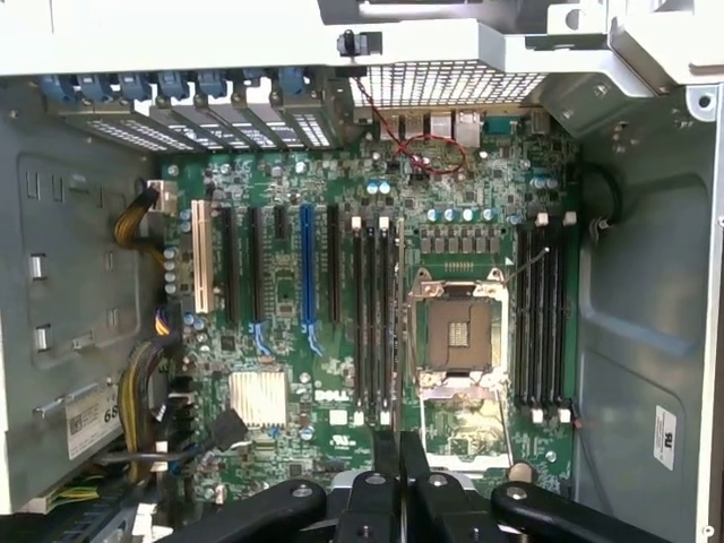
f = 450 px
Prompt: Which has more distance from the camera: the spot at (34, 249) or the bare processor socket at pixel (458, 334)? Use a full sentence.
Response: Of the bare processor socket at pixel (458, 334) and the spot at (34, 249), the more remote from the camera is the bare processor socket at pixel (458, 334).

